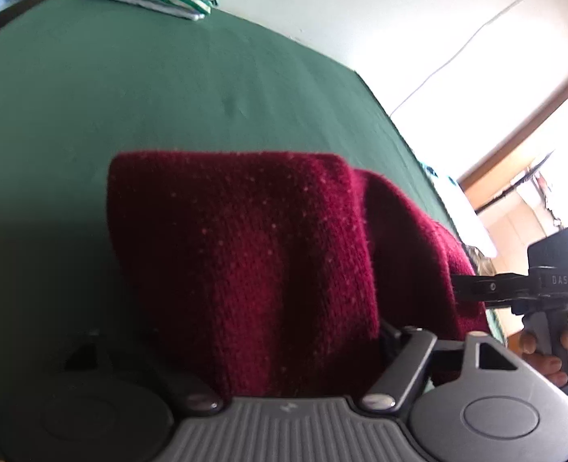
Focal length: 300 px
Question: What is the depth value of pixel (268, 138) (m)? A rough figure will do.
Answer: 0.28 m

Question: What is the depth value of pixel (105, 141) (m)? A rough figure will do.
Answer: 0.18 m

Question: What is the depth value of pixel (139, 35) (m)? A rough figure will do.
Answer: 0.29 m

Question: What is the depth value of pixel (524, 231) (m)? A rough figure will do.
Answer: 1.85 m

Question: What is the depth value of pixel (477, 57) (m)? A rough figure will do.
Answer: 0.77 m

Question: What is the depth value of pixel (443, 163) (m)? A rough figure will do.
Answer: 1.25 m

